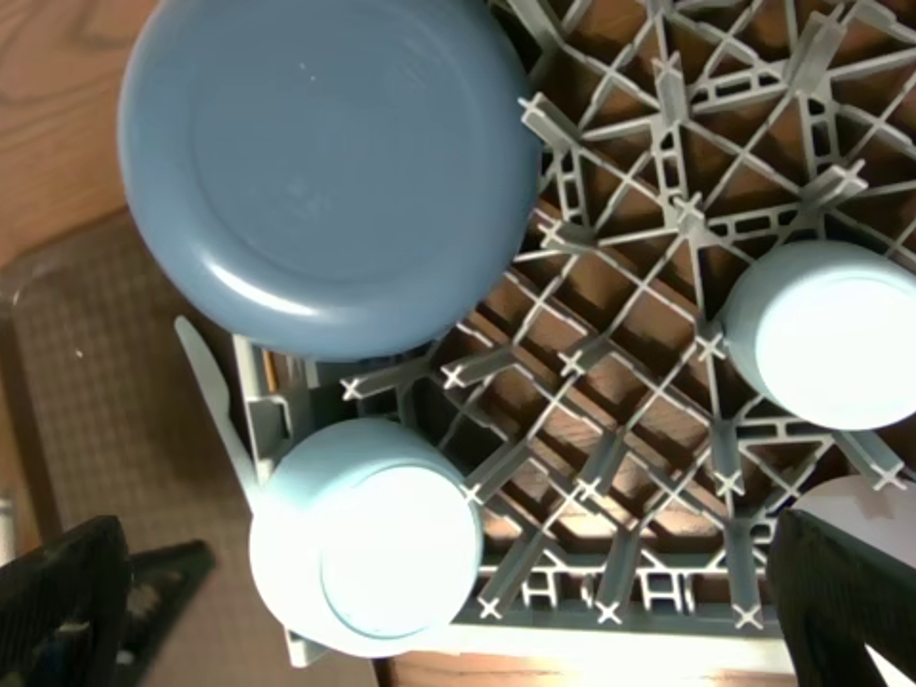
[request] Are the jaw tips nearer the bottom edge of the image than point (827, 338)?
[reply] Yes.
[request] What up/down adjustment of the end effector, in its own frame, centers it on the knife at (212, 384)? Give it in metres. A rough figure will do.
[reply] In gripper coordinates, the vertical correction needed to align with the knife at (212, 384) is 0.14 metres down.
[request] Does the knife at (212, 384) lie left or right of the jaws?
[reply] From what I can see, left.
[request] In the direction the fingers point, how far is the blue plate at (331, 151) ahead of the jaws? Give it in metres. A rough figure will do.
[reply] 0.18 metres from the fingertips.
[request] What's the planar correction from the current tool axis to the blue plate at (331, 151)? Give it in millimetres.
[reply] Move the gripper 50 millimetres left and 37 millimetres up.
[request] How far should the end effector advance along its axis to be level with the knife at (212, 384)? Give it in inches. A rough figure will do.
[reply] 12 inches in the pointing direction.
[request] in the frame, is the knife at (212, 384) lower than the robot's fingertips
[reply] No.
